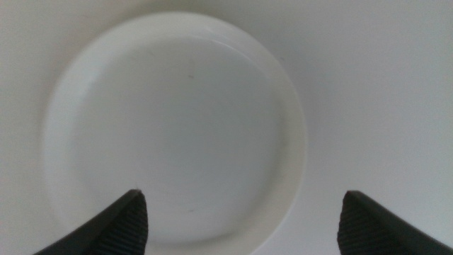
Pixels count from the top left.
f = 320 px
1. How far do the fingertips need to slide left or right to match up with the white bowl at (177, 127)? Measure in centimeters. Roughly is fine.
5 cm to the left, more or less.
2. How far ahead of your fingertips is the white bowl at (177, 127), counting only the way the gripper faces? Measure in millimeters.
131 mm more.
